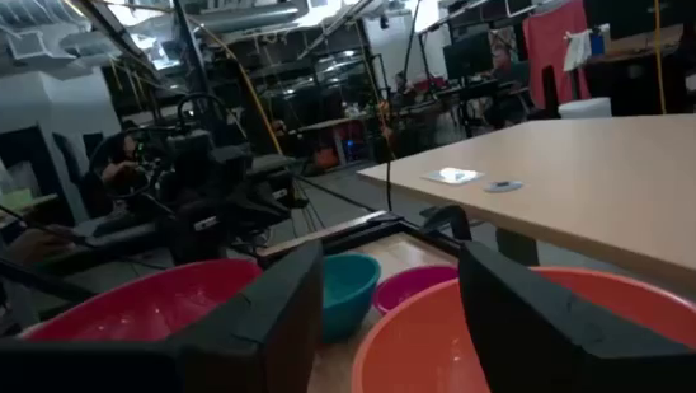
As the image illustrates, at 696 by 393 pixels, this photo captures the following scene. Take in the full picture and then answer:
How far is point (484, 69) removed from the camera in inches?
123.82

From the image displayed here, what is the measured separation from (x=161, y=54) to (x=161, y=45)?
0.252 feet

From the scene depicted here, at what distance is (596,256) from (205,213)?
0.488 m

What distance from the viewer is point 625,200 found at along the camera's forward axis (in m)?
0.568

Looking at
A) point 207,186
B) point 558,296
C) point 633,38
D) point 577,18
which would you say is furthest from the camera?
point 577,18

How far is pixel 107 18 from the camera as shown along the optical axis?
2.288 metres

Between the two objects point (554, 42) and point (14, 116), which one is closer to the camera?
point (554, 42)

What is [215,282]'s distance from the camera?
0.497 metres

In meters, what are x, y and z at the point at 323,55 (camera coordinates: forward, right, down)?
(4.197, -0.254, -1.445)

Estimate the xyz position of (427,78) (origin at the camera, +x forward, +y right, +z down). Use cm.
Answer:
(367.9, 71.3, -106.2)

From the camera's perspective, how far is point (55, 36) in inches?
111.04

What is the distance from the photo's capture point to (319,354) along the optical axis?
0.455m

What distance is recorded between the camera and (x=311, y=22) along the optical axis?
4039 mm

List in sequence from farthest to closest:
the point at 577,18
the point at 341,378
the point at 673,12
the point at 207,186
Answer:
the point at 577,18 → the point at 673,12 → the point at 207,186 → the point at 341,378

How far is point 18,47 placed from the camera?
2.692m

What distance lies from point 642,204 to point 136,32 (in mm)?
3313

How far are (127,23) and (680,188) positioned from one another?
10.039ft

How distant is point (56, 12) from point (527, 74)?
10.414 feet

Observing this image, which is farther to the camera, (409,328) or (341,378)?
(341,378)

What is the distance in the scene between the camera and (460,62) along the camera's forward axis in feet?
10.518

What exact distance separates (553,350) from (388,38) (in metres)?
4.300

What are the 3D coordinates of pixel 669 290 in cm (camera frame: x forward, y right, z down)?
(41.6, 32.8, 9.6)

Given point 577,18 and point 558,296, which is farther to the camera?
point 577,18
